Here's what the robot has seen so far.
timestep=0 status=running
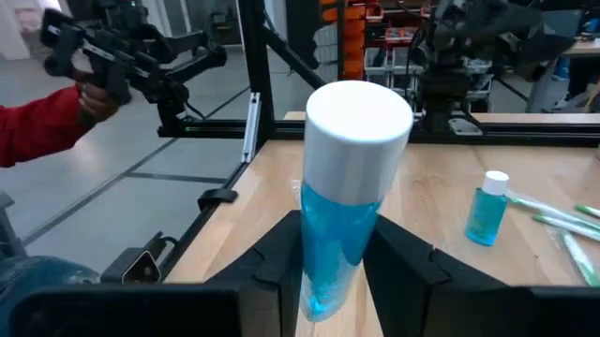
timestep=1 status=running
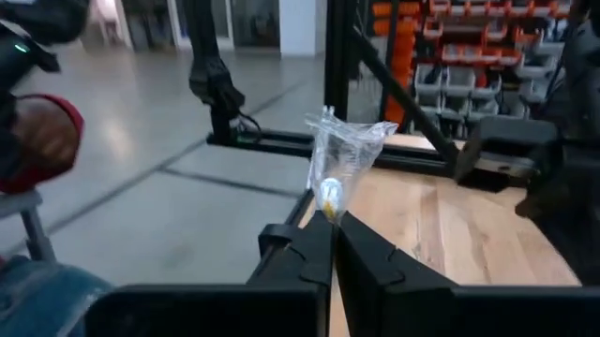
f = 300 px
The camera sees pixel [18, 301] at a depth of twenty inches.
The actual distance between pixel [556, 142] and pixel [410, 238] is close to ten inches.
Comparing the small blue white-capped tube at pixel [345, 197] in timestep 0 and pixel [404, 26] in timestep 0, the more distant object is pixel [404, 26] in timestep 0.
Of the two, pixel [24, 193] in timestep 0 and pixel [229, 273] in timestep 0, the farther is pixel [24, 193] in timestep 0.
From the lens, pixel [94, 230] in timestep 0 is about seventy inches away.
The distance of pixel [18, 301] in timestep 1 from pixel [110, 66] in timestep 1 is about two hundred twenty-three inches.
